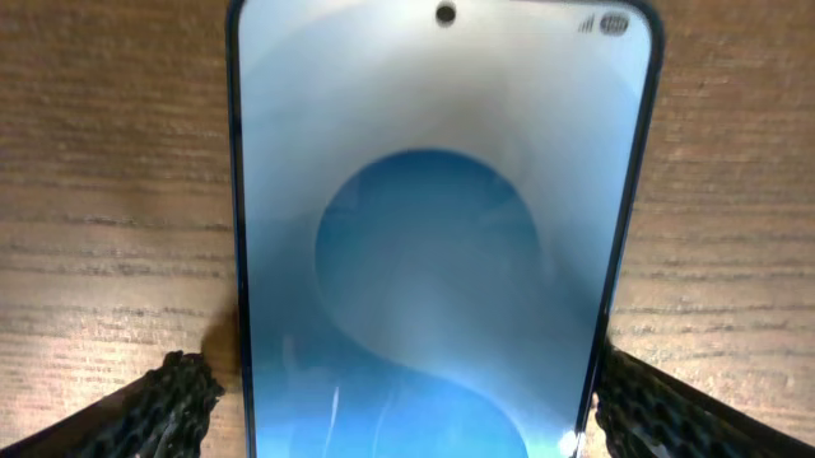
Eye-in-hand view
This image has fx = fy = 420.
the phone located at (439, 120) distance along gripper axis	0.011 m
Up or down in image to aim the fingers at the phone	Up
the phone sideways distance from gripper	Right: 0.007 m
